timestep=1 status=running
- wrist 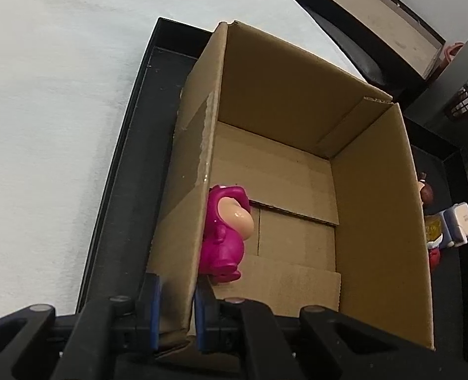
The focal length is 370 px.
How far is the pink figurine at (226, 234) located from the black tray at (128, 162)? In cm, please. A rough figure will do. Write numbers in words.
Nine centimetres.
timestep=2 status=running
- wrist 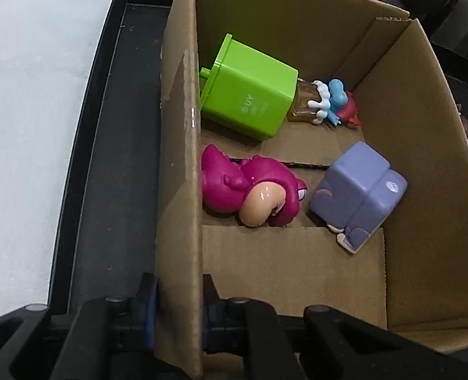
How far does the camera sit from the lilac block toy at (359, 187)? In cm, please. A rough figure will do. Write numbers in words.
Nineteen centimetres.
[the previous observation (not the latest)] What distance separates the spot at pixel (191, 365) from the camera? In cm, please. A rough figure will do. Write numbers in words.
Nineteen centimetres.
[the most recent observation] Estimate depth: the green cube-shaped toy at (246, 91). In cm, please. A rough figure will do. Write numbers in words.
Nineteen centimetres.
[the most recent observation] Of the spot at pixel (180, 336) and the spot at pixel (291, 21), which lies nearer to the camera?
The spot at pixel (180, 336).
